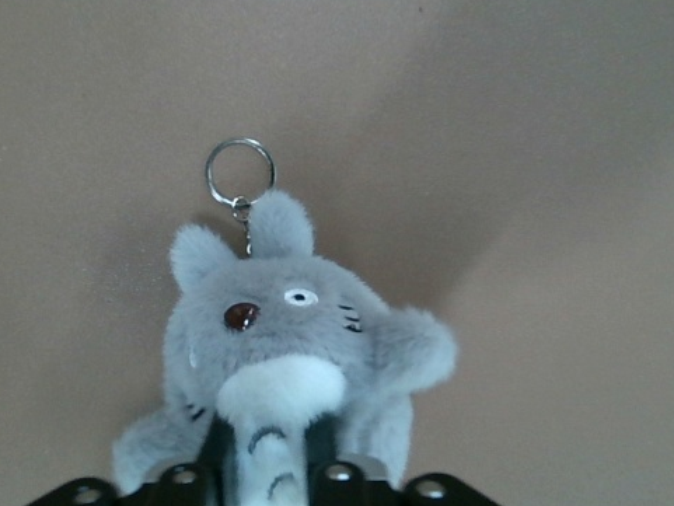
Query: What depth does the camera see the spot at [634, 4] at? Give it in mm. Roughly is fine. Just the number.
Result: 176
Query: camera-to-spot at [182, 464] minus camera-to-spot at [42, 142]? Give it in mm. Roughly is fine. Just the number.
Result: -58
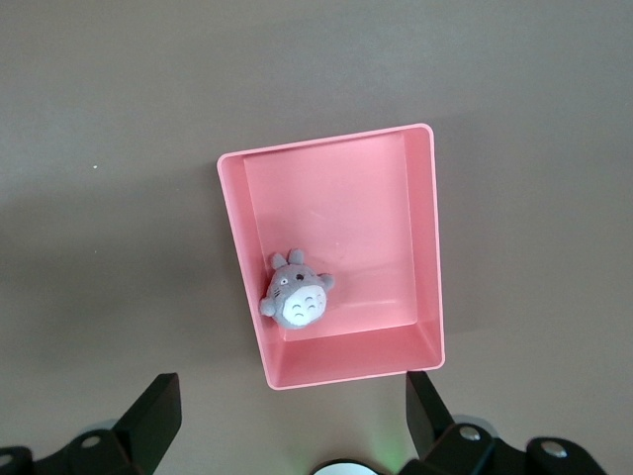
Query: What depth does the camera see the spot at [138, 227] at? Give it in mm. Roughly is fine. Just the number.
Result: 547
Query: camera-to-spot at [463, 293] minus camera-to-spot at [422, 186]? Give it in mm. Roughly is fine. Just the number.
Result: 115
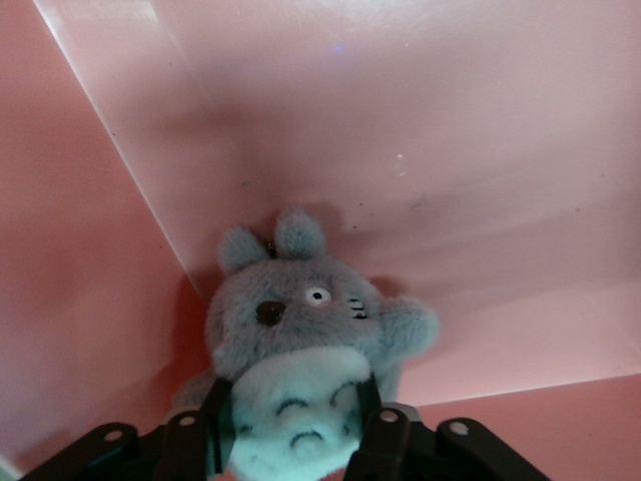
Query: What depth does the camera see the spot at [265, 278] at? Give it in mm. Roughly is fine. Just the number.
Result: 142
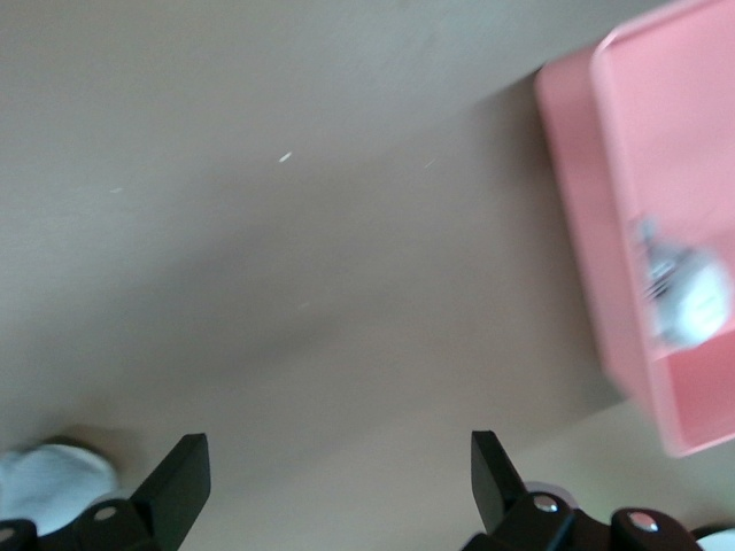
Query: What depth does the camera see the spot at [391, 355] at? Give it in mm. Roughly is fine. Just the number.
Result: 410
